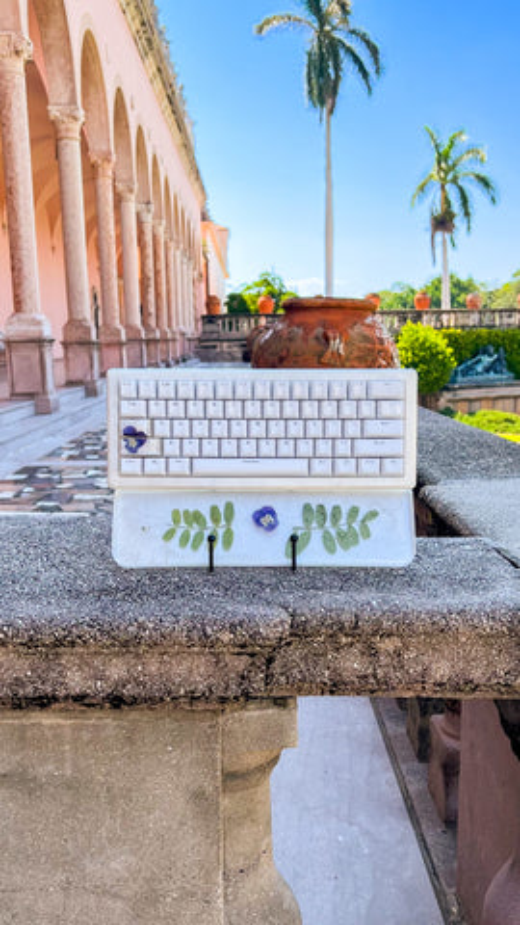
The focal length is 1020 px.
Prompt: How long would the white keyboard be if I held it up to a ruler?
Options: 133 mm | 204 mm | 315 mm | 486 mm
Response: 315 mm

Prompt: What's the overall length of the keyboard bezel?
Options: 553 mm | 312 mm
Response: 312 mm

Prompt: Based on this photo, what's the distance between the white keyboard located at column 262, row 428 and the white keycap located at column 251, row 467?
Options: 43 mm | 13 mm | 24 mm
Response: 43 mm

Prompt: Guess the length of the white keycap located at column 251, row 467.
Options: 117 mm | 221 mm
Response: 117 mm

